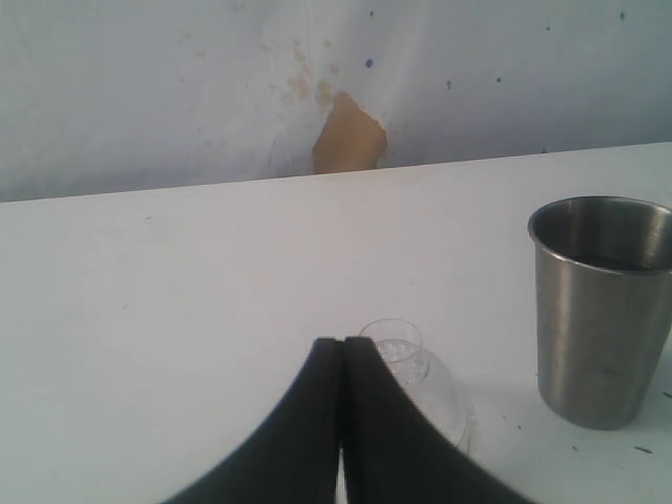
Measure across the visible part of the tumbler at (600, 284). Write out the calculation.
Physical size: about 14.2 cm
Endpoints: (600, 196), (600, 428)
Apparent size = 428 - 196 = 232 px
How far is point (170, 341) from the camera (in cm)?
43.7
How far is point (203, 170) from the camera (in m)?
0.76
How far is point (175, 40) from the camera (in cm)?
66.3
